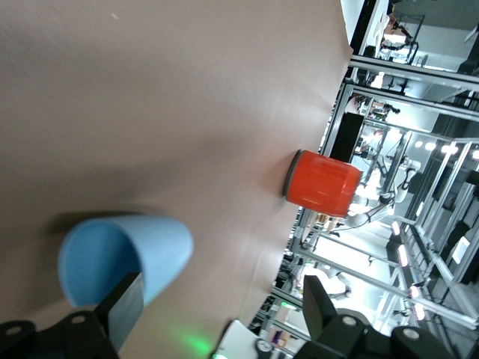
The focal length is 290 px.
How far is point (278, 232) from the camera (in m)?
1.112
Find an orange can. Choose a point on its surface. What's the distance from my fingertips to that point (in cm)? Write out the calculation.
Where the fingertips would meet: at (223, 292), depth ≈ 16.4 cm
Orange can: at (322, 183), depth ≈ 86.4 cm
Forward = object depth − fingertip depth = 86.4 − 16.4 = 70.0 cm
Right of the fingertips ≈ 25.0 cm
Down from the fingertips ≈ -6.0 cm
Total distance = √(forward² + right² + down²) = √(70.0² + 25.0² + (-6.0)²) = 74.6 cm
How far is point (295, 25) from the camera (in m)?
0.534
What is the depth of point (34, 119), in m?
0.176
